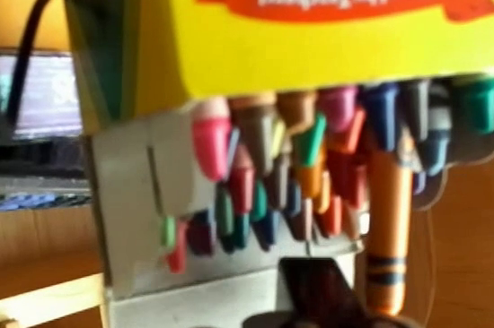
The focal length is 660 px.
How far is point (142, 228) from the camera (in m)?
0.13
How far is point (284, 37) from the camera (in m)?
0.11
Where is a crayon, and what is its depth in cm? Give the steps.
Pixel: (209, 113)
Endpoints: (211, 99), (211, 180)
Apparent span = 180 - 99 = 81 px
Real span ~ 1.3 cm
Depth = focal length * real span / apparent span = 660 * 1.3 / 81 = 10.6 cm
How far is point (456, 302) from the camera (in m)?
0.54
